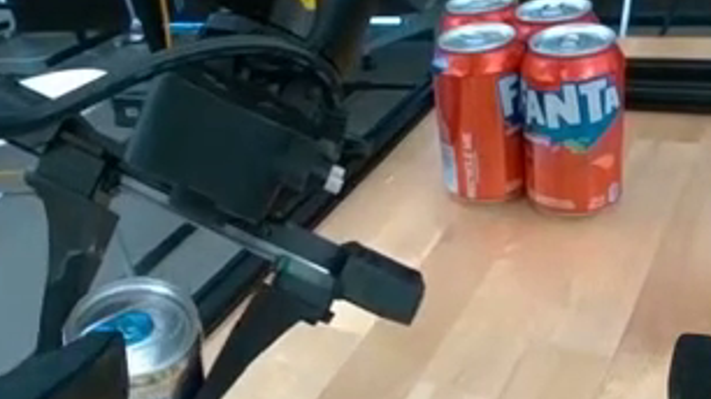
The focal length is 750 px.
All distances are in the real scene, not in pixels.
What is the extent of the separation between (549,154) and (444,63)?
96 mm

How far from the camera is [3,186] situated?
3.22 meters

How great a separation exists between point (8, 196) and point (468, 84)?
300.8cm

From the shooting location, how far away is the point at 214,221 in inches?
11.06

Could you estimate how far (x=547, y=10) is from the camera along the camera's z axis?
22.14 inches

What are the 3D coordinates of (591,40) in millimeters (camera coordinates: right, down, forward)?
(150, -102, 500)

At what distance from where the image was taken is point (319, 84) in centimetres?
27.0

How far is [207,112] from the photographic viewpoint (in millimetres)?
233

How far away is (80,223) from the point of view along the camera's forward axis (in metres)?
0.27

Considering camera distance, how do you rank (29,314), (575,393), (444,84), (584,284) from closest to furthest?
1. (575,393)
2. (584,284)
3. (444,84)
4. (29,314)

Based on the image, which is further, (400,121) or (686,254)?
(400,121)

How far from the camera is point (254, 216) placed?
0.804 ft

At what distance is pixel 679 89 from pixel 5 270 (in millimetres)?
2456

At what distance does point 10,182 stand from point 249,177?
334.6 centimetres

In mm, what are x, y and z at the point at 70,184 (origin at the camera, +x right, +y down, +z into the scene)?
(-104, -6, 269)

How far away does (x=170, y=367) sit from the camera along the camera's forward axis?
29.0 cm

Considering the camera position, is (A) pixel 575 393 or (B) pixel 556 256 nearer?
(A) pixel 575 393

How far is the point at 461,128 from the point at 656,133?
19.2 centimetres

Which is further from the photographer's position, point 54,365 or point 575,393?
point 575,393

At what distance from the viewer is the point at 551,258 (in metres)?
0.51

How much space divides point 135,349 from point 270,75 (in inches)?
4.75

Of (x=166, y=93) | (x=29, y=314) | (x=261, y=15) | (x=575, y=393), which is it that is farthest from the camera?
(x=29, y=314)

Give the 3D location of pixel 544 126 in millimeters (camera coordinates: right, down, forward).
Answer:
(127, -49, 522)
